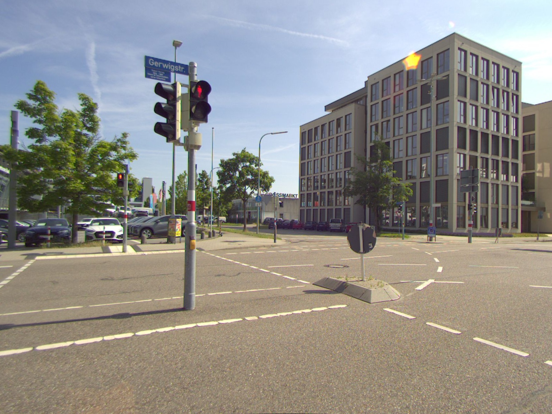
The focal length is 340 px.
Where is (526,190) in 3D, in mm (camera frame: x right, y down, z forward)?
(47419, -3021, 62327)

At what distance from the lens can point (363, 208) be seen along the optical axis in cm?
6019

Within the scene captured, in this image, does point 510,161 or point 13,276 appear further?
point 510,161

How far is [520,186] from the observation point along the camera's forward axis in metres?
60.3

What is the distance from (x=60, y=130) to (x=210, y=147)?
1505cm

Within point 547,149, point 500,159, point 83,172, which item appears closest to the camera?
point 83,172

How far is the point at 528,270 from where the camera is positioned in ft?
30.5

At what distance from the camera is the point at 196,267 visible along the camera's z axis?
9272 millimetres

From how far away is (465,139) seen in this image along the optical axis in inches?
1845

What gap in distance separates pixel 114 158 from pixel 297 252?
32.9 ft

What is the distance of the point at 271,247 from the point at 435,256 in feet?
24.1

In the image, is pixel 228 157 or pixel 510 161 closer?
pixel 228 157

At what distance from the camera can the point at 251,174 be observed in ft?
105

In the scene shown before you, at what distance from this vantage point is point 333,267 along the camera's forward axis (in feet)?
31.2

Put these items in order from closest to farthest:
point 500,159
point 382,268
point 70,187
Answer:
point 382,268 < point 70,187 < point 500,159

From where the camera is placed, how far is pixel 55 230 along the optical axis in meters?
17.0

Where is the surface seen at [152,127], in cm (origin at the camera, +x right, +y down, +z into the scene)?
(-169, -105, 476)

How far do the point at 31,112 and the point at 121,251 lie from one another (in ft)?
22.0

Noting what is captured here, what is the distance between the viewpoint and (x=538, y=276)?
8400 mm

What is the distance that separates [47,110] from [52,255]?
5571 millimetres

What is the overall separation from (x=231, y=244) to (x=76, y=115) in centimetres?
931

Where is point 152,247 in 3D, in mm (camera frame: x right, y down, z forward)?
(-5302, 1699, 14847)

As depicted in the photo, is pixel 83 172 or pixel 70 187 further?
pixel 83 172
